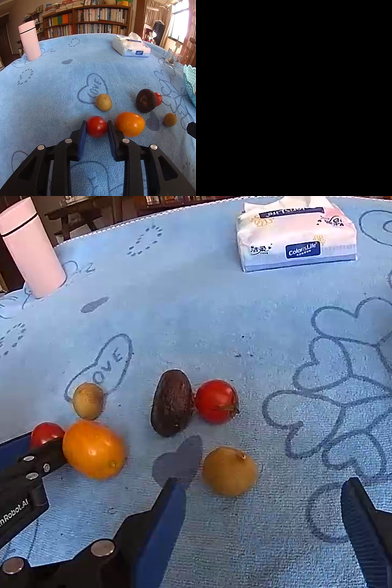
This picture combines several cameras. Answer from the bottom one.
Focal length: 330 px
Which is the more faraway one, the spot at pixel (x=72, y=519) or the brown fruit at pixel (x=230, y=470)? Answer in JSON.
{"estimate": "spot at pixel (x=72, y=519)"}

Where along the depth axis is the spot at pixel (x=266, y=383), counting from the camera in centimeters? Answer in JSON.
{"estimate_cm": 21.5}

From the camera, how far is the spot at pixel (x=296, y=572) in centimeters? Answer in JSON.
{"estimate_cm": 12.8}

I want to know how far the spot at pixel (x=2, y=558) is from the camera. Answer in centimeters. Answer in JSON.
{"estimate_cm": 17.2}

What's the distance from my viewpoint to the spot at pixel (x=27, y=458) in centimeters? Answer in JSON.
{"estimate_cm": 16.7}

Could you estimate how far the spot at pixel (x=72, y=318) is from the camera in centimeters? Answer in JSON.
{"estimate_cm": 35.5}

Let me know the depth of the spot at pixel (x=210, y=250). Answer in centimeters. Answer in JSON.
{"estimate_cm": 38.8}

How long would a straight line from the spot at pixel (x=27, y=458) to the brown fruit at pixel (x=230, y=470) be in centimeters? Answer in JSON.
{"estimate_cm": 11.6}

